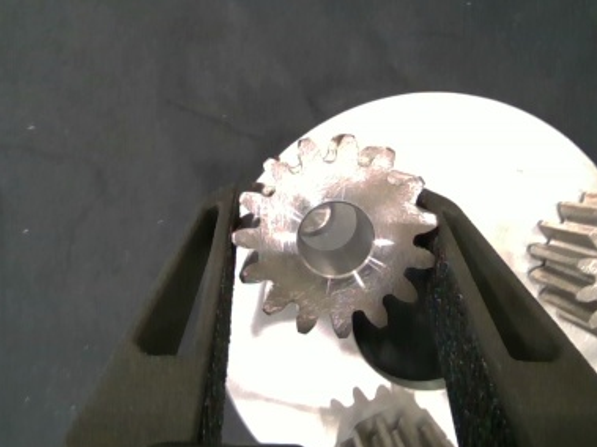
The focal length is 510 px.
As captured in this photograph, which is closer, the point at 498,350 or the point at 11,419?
the point at 498,350

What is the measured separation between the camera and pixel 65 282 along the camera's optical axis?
166 mm

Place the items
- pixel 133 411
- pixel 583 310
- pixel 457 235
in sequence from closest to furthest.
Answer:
pixel 133 411
pixel 457 235
pixel 583 310

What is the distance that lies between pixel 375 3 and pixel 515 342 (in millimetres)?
121

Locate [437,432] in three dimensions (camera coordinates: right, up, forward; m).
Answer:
(0.044, -0.066, 0.163)

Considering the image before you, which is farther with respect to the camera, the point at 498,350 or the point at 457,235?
the point at 457,235

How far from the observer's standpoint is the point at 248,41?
163 mm

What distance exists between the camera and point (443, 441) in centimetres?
16.0

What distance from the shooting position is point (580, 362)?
7.8 cm

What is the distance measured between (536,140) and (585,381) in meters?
0.113

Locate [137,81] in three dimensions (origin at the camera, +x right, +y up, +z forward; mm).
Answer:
(-52, 46, 162)

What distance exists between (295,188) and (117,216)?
83 mm

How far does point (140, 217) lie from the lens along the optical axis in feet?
0.545

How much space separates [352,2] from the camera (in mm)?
164

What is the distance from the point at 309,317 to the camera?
0.356 feet

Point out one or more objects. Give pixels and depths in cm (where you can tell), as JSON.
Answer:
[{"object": "white disc plate", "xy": [471, 136], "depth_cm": 16.7}, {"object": "larger gear", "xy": [334, 240]}]

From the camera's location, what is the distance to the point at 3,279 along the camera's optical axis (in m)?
0.165

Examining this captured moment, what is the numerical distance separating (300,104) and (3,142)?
3.80 inches
